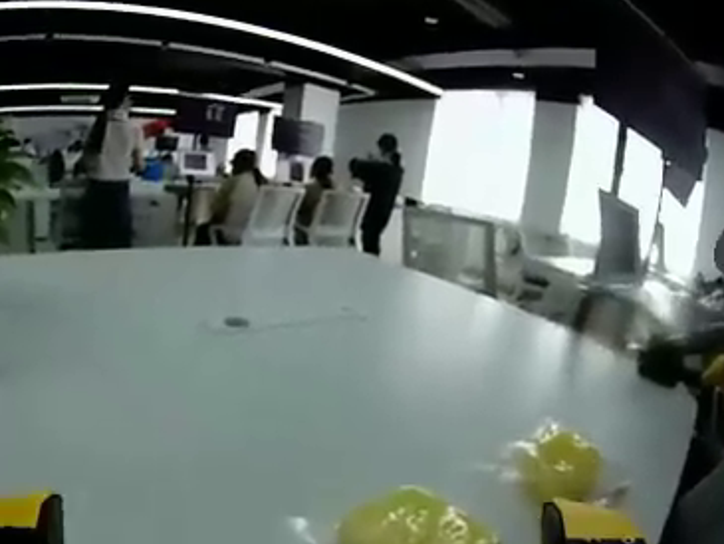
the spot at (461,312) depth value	793 mm
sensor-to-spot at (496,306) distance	878 mm
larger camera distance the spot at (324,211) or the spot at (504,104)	the spot at (504,104)
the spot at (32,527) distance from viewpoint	61 mm
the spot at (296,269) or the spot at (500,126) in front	the spot at (296,269)
